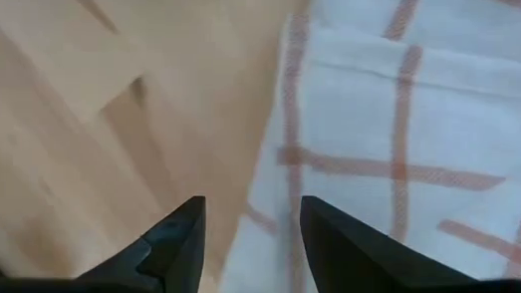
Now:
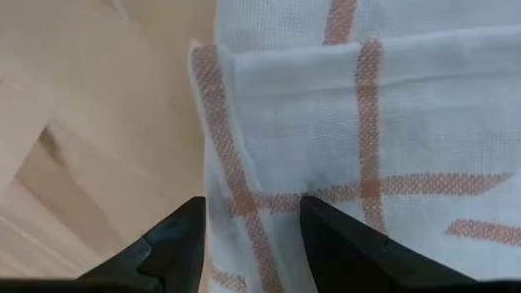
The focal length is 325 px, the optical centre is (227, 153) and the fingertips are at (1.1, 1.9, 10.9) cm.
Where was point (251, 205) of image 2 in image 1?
[296, 159]
